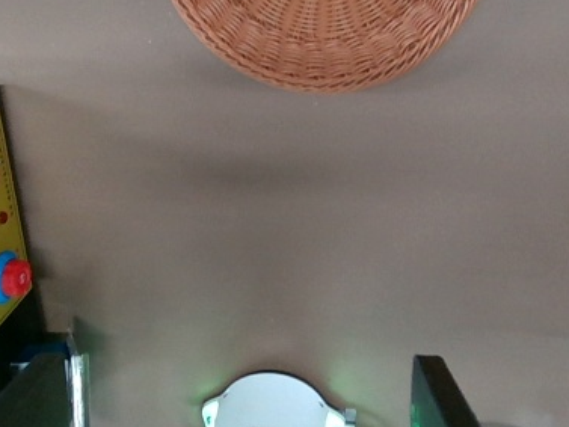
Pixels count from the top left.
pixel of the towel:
towel not visible
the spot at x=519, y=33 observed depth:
0.538 m
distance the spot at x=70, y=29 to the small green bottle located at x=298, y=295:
not visible
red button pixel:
x=0, y=218
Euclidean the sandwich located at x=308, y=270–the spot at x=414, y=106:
not in view
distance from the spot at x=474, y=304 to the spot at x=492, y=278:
0.039 m
